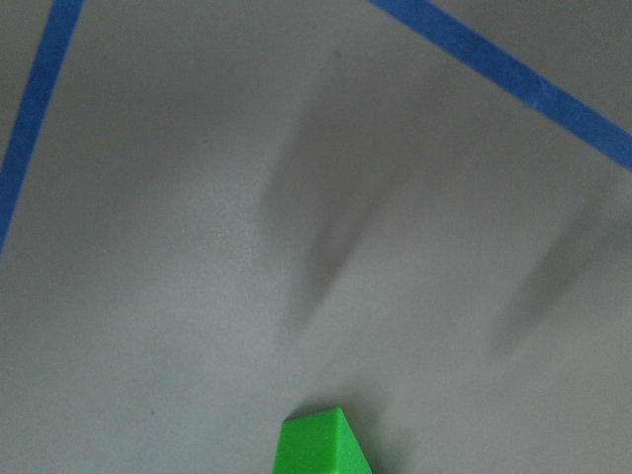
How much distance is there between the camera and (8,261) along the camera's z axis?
0.665 ft

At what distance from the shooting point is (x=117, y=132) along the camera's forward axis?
0.585ft

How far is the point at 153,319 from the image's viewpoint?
209 mm

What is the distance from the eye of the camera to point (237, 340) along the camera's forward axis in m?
0.21

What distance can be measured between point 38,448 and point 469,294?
0.24 m

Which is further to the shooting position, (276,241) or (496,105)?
(276,241)

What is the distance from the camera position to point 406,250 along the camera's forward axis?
0.19 metres

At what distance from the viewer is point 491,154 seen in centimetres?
17.1

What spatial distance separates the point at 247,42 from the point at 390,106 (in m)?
0.06

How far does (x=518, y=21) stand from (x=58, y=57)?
0.541ft

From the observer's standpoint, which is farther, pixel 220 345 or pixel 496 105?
pixel 220 345

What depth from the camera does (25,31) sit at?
6.55 inches

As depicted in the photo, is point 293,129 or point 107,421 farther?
point 107,421

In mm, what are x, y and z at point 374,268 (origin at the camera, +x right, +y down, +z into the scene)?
(24, 14, 192)

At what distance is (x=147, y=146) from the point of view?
0.589ft

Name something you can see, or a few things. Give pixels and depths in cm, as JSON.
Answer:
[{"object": "green block", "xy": [318, 445], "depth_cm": 20.1}]

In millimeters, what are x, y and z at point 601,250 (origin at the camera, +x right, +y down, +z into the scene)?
(114, 6, 182)

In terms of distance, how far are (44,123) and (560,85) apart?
0.19 m
